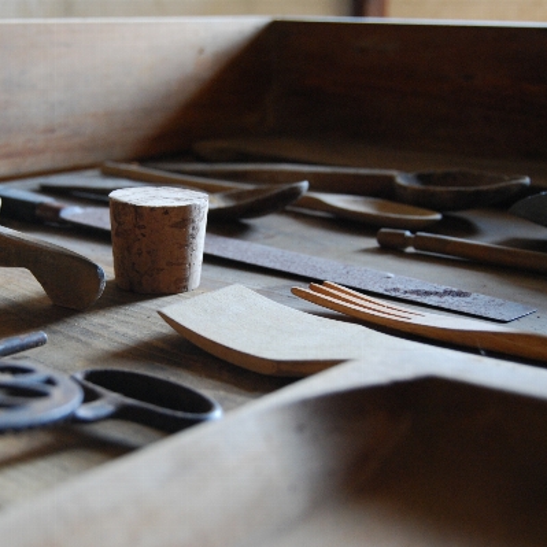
Comparing the wooden spoon at [373, 181] and the rusty metal tool at [278, 259], the smaller distance from the camera belongs to the rusty metal tool.
The real-world width of the round cork at [158, 239] is close to 4 centimetres.
